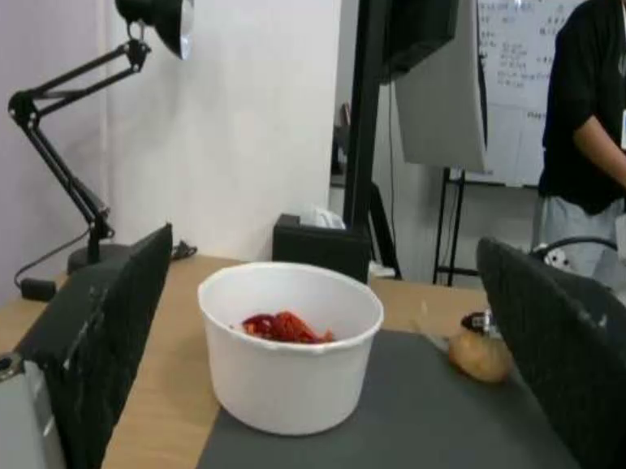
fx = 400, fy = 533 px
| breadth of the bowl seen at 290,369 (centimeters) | 18.2 |
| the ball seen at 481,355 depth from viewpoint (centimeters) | 53.5 |
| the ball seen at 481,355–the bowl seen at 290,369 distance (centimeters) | 29.3 |
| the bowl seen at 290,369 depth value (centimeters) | 40.1 |
